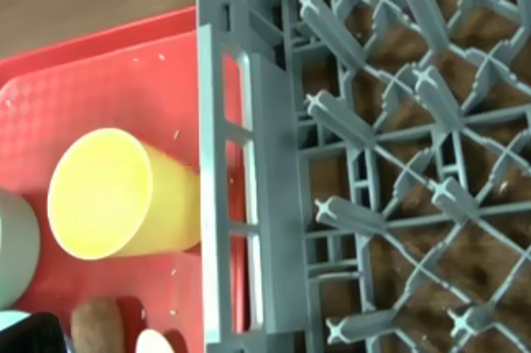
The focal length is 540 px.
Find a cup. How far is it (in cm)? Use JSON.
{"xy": [124, 189], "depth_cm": 34.6}
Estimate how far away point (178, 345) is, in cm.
35.3
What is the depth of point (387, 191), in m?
0.317
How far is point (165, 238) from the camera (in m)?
0.322
